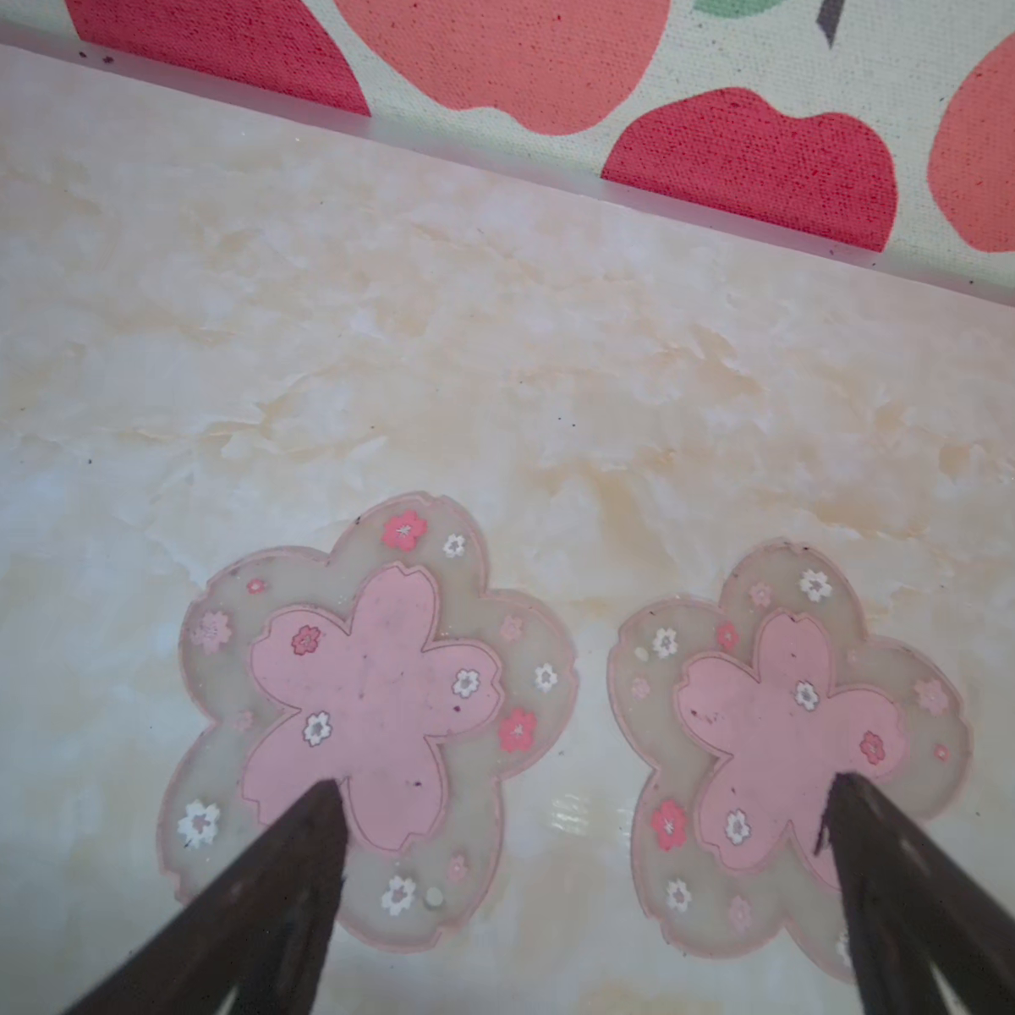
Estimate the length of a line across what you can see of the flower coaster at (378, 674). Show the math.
Physical size ≈ 14.2 cm
Edges: (183, 668), (542, 754)
Size in the image = √((542 − 183)² + (754 − 668)²) = 369 px
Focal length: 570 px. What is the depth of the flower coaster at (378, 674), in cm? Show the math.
Depth = focal length × physical size ÷ size in the image = 570 × 14.2 ÷ 369 = 21.9 cm
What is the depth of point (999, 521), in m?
0.281
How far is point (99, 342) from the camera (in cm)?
26.2
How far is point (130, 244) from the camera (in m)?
0.283
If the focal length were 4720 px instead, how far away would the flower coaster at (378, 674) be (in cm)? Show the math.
Depth = focal length × physical size ÷ size in the image = 4720 × 14.2 ÷ 369 = 181.6 cm
